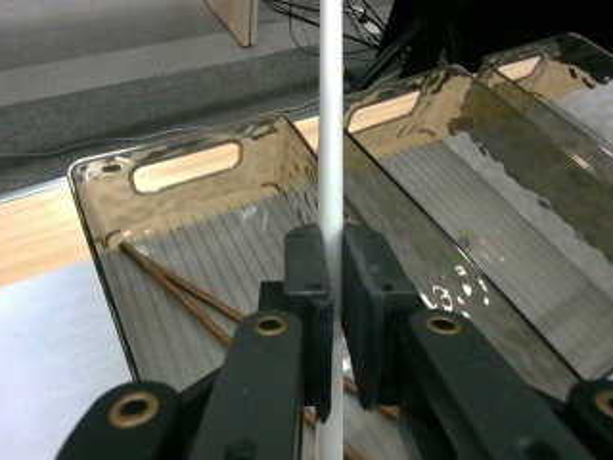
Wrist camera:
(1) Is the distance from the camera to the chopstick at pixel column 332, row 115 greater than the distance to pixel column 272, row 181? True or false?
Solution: False
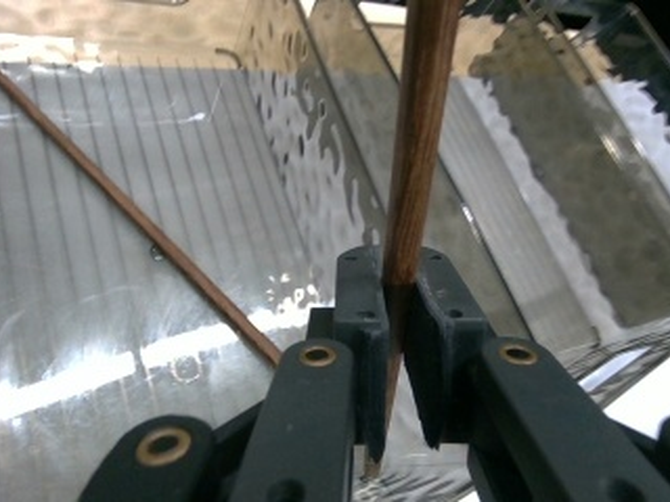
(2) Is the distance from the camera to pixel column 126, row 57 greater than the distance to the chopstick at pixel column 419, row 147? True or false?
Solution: True
